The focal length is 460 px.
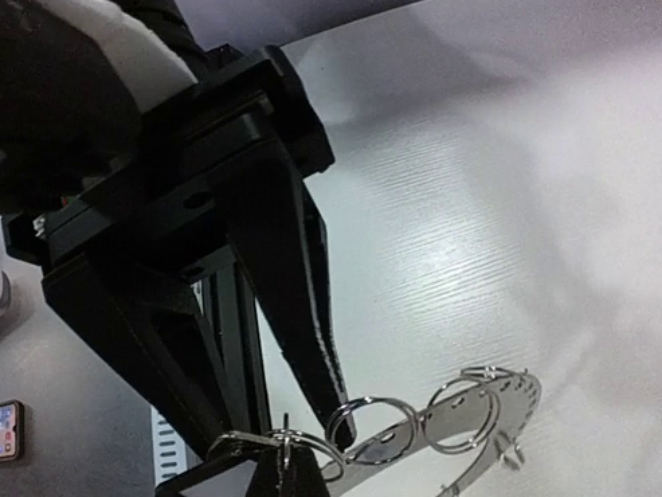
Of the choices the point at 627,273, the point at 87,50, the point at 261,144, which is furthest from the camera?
the point at 627,273

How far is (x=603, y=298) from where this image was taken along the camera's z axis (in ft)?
1.223

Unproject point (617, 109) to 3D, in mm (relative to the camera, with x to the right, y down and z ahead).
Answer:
(345, -160, 462)

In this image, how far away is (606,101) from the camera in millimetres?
471

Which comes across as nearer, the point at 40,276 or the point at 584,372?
the point at 584,372

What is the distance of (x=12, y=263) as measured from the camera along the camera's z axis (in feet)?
1.952

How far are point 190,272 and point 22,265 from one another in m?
0.597

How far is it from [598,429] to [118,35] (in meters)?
0.410

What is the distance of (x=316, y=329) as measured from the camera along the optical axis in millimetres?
112

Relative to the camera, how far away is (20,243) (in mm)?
117

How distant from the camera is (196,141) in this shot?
11.2 centimetres

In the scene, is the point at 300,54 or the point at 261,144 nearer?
the point at 261,144

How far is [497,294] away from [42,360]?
1.746 feet

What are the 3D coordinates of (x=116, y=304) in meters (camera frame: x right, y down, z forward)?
(-0.056, 0.015, 0.110)

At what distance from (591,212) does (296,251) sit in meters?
0.410

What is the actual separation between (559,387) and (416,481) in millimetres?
142

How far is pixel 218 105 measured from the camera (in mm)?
116

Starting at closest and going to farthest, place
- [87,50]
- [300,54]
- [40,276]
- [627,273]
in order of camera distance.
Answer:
[87,50]
[627,273]
[40,276]
[300,54]

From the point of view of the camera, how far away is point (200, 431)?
0.366ft

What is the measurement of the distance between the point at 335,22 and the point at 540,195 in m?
0.458

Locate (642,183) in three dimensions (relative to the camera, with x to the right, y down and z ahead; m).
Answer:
(0.334, -0.065, 0.412)

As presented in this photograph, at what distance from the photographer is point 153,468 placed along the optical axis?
1.297 feet

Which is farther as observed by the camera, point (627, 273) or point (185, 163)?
point (627, 273)
